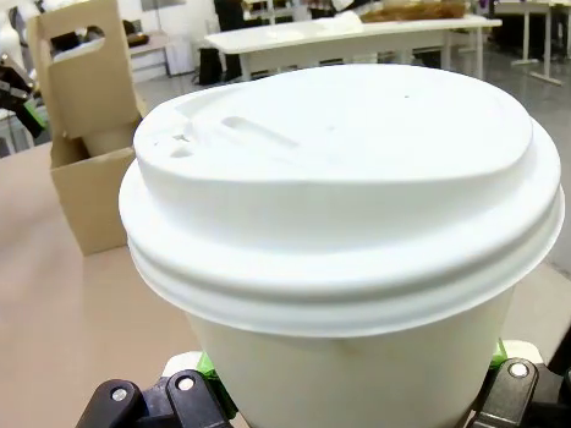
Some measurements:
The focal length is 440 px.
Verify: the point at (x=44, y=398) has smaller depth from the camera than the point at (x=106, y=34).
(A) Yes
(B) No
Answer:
A
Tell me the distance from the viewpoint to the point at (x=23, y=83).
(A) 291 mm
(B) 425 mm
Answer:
B
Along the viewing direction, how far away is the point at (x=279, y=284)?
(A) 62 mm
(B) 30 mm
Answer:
A
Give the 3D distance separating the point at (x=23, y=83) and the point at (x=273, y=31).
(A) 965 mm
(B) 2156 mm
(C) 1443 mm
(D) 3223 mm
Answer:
C
